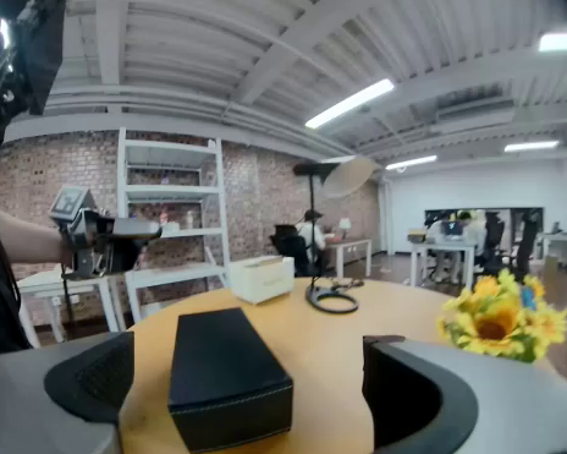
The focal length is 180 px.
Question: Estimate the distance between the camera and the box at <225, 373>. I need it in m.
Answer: From where the picture was taken, the box at <225, 373> is about 0.14 m away.

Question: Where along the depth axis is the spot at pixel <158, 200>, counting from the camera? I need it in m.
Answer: The spot at pixel <158, 200> lies at roughly 1.81 m from the camera.

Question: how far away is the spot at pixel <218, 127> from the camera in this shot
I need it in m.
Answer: The camera sees the spot at pixel <218, 127> at a depth of 2.45 m.

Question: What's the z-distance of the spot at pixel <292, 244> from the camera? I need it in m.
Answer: Measured from the camera, the spot at pixel <292, 244> is 2.10 m away.

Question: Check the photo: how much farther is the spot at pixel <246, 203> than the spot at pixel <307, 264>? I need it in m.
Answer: Subtracting the depth of the spot at pixel <307, 264> from that of the spot at pixel <246, 203> gives 0.46 m.

